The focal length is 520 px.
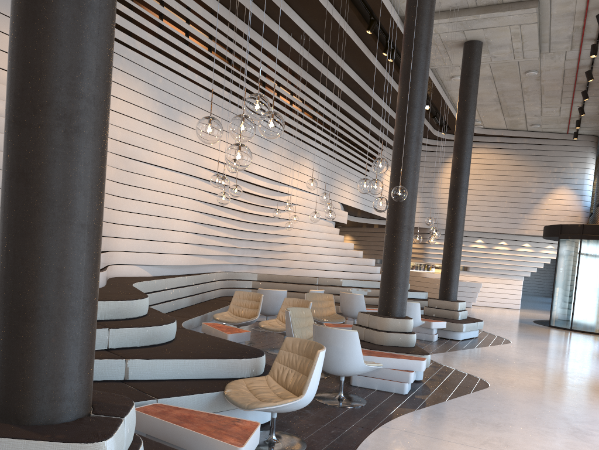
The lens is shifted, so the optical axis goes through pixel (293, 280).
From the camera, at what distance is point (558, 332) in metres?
12.8

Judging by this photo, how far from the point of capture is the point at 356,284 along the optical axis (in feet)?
40.2

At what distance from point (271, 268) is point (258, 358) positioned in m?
7.39

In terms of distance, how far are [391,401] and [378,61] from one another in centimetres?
900

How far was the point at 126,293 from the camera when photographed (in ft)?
16.3

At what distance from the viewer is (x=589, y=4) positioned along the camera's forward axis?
8956mm

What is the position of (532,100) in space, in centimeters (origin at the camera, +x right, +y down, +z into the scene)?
(659, -496, 1422)

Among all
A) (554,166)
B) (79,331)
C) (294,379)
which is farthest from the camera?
(554,166)

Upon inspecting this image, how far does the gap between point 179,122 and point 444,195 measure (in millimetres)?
12667

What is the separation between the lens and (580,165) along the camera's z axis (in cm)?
1726

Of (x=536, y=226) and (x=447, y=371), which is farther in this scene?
(x=536, y=226)

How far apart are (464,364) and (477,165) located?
12.2 metres

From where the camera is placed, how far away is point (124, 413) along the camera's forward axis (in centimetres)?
216

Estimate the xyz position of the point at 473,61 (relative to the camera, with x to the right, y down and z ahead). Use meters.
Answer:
(3.65, -4.43, 10.45)

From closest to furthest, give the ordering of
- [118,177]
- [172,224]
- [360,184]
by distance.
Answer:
[360,184] < [118,177] < [172,224]

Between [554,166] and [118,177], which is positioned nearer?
[118,177]

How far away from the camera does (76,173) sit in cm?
195

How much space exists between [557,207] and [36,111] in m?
18.5

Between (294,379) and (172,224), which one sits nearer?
(294,379)

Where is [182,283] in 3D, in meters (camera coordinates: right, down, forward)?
(-1.78, 0.05, 8.31)

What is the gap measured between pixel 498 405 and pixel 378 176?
1216 cm

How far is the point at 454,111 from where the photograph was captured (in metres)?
15.6

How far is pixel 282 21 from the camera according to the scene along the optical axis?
9.39m
